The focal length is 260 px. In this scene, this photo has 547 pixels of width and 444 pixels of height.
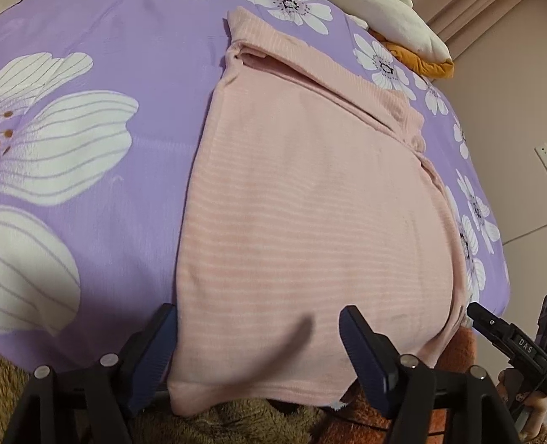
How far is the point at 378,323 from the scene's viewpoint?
159 mm

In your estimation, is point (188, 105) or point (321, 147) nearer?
point (188, 105)

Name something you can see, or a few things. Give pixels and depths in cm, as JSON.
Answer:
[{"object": "pink ribbed garment", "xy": [305, 203], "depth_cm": 16.1}, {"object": "purple flowered sheet", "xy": [103, 73], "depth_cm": 13.2}]

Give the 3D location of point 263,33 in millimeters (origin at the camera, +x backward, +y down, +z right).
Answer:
(-239, -218, -9)

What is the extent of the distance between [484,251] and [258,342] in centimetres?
56.1

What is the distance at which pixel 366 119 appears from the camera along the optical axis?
0.977ft

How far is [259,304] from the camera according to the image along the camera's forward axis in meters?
0.120

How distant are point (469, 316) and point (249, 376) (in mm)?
262

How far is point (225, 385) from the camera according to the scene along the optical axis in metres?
0.118

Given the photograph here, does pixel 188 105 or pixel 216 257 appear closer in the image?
pixel 216 257

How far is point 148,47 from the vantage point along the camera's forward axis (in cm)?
16.9

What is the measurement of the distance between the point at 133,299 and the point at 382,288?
6.25 inches

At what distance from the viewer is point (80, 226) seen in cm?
9.0

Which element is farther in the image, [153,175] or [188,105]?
[188,105]

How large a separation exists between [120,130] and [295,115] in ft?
0.469

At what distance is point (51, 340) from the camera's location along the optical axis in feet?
0.230

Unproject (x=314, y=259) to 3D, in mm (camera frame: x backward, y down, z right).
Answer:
(-146, 21, 24)

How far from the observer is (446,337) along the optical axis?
0.782 feet
